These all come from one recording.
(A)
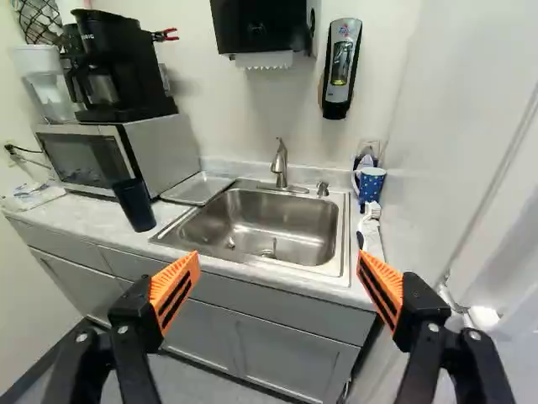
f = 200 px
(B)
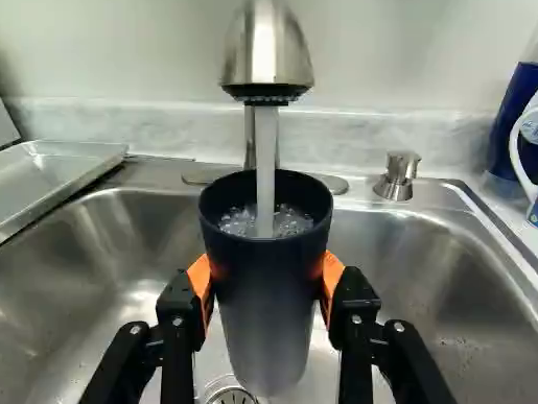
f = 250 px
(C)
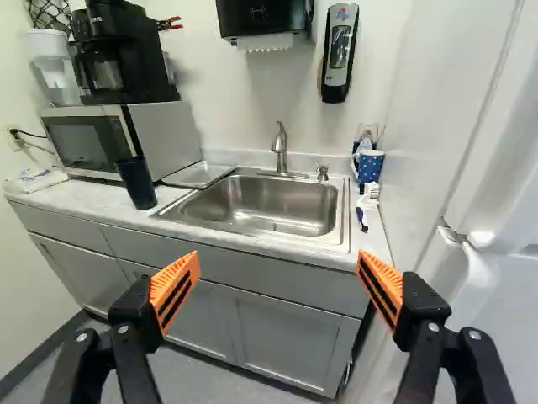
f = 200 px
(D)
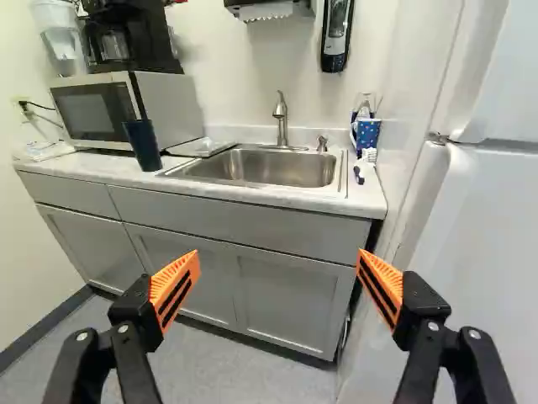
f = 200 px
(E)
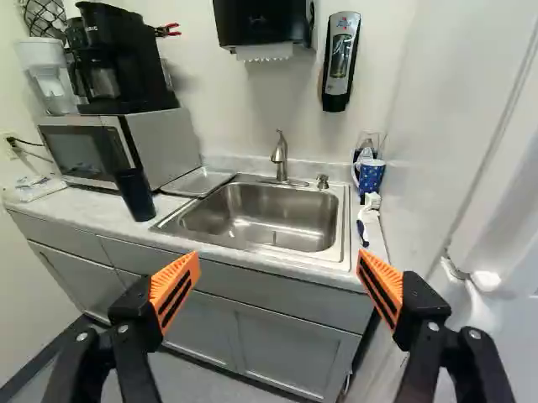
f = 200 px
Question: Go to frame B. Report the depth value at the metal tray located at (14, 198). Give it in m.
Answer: The metal tray located at (14, 198) sits about 0.346 m away.

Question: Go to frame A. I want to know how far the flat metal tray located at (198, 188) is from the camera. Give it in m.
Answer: Looks like 0.939 m.

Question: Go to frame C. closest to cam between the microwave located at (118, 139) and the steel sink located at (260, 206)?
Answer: Looks like the microwave.

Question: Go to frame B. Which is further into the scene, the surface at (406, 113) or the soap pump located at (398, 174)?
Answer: The surface at (406, 113) is the more distant one.

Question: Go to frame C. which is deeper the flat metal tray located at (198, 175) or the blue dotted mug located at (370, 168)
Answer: The flat metal tray.

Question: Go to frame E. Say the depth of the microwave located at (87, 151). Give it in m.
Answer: The microwave located at (87, 151) sits about 0.761 m away.

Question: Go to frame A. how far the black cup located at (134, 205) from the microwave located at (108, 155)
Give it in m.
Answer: About 0.254 m apart.

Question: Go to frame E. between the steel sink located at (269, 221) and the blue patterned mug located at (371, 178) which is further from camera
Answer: The steel sink is deeper.

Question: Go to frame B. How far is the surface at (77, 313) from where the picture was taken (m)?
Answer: Maybe 0.351 m.

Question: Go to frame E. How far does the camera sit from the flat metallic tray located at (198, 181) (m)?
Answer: The flat metallic tray located at (198, 181) sits about 0.945 m away.

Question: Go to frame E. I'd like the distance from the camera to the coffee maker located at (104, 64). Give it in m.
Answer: The depth is 0.704 m.

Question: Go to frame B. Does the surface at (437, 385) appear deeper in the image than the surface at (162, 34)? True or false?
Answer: false

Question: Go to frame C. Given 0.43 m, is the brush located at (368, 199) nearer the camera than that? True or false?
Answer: false

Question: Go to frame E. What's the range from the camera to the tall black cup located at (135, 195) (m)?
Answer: 0.610 m.

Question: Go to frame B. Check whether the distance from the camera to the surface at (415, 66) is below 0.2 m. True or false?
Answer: false

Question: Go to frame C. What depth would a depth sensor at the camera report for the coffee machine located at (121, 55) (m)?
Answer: 0.701 m from the camera.

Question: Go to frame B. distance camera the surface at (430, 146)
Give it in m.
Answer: About 0.396 m from the camera.

